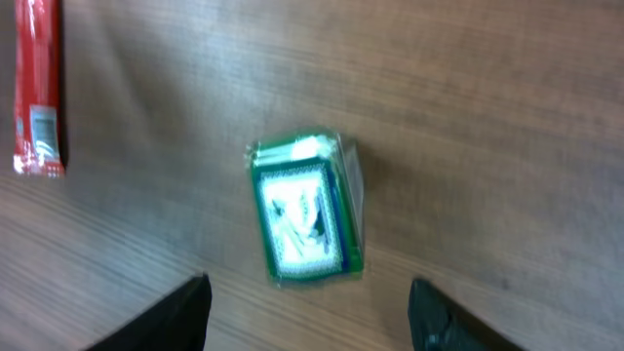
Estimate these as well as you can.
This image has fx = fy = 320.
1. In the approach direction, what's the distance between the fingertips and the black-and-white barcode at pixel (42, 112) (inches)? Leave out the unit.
5.1
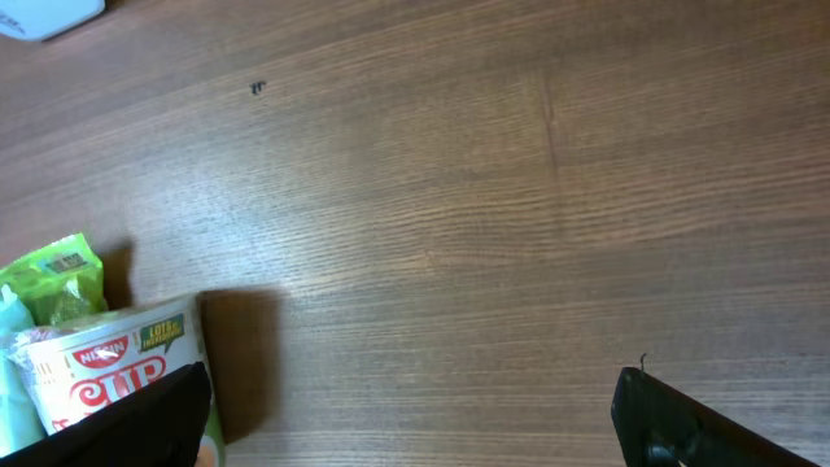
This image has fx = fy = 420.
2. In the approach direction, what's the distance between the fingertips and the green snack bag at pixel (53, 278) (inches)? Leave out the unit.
6.7
